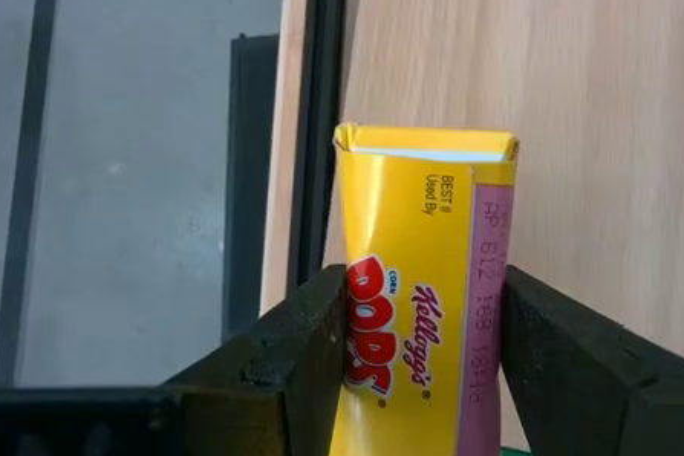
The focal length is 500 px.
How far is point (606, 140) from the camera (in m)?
0.225
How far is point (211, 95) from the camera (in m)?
1.239
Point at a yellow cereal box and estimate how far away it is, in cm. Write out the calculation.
Position in the image: (427, 178)
Edges: (349, 296), (499, 299)
Size in the image = √((499 − 349)² + (299 − 296)²) = 150 px
Real size ≈ 2.7 cm
Distance = focal length × real size / size in the image = 500 × 2.7 / 150 = 9.0 cm
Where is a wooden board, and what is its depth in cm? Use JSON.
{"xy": [580, 32], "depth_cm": 23.3}
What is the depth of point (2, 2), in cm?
140.2
